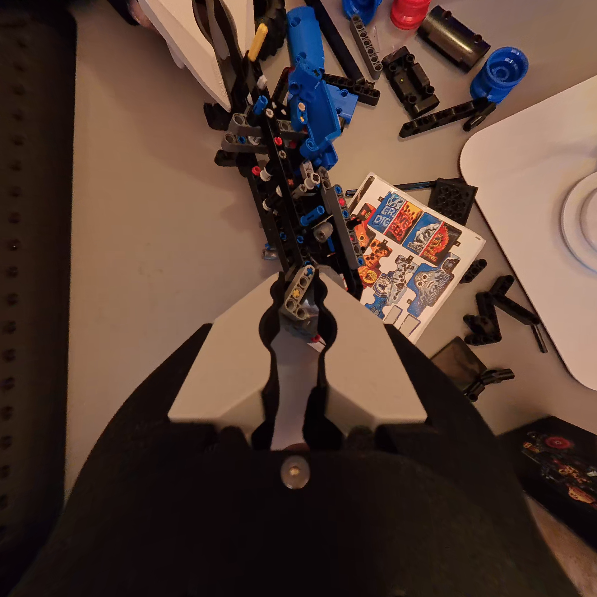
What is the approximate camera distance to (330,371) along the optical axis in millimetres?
75

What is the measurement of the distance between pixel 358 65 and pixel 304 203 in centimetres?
15.8

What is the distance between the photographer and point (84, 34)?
0.229 meters

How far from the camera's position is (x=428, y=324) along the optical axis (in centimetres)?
20.1

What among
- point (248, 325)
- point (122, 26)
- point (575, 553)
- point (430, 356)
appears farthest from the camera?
point (122, 26)

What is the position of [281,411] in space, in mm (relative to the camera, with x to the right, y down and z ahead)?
(-14, 91, 202)

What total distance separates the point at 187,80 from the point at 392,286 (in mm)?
255

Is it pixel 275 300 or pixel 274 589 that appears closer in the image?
pixel 274 589

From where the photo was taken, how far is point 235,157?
0.165 metres

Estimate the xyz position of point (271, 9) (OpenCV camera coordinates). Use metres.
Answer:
(-0.021, -0.226, 0.196)

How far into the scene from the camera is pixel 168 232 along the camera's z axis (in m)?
0.215

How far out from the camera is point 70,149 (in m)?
0.220

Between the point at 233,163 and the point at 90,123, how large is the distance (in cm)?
16.7

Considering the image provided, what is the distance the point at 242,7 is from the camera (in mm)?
146

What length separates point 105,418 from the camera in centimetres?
20.6

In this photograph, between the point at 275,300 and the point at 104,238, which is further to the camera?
the point at 104,238

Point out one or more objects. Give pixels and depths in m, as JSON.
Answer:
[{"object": "half-built lego chassis", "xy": [290, 193], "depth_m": 0.147}]

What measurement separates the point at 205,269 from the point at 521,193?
0.868ft
